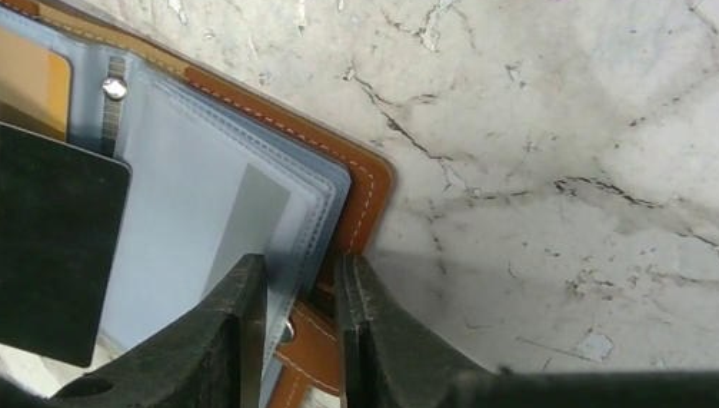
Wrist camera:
So is the dark card at column 26, row 234 further from the camera than 7.5 cm, would you say?
Answer: yes
Estimate depth: the point at column 207, row 285.
Answer: 16.6 cm
Calculate the distance from the point at column 207, row 285 to the dark card at column 26, row 234.
Answer: 5.6 cm
